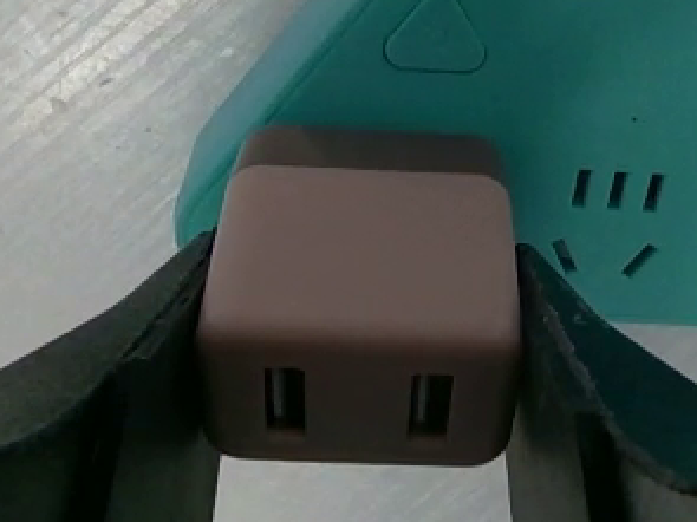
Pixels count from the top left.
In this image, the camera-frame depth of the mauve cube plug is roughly 11.8cm.
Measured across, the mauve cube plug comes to 3.8cm.
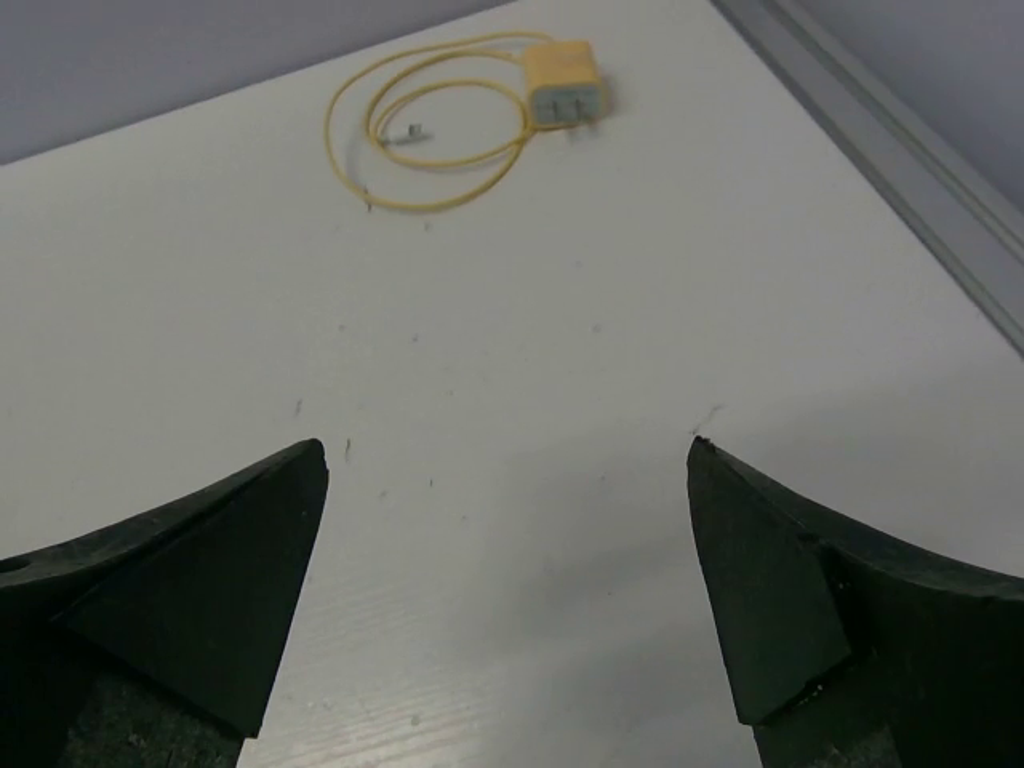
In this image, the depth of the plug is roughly 34.0cm.
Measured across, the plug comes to 4.2cm.
